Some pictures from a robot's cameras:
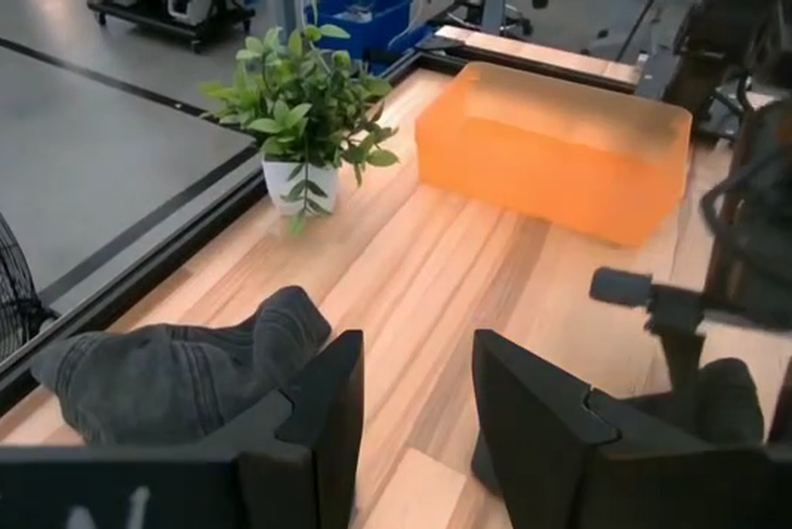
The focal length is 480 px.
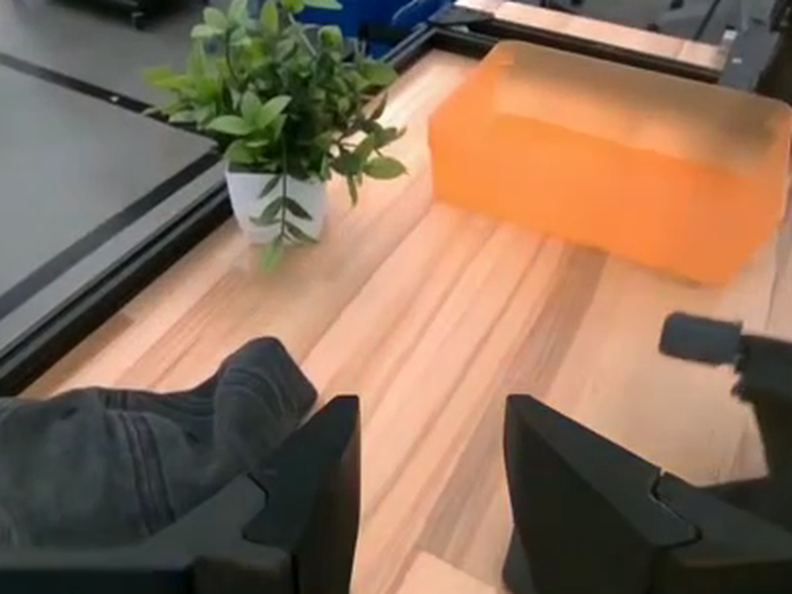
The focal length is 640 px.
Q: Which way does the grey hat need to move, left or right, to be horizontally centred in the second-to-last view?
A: right
